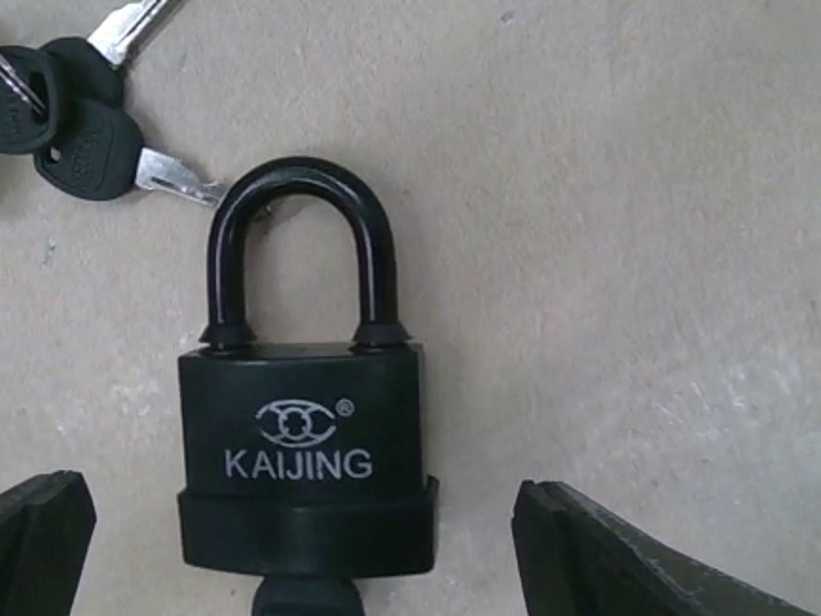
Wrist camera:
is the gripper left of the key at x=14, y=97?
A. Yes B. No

B. No

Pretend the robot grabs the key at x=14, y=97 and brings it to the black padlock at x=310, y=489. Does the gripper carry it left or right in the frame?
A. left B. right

B. right

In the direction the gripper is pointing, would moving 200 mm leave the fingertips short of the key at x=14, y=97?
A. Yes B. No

B. No

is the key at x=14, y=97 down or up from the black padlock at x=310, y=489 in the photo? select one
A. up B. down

A. up

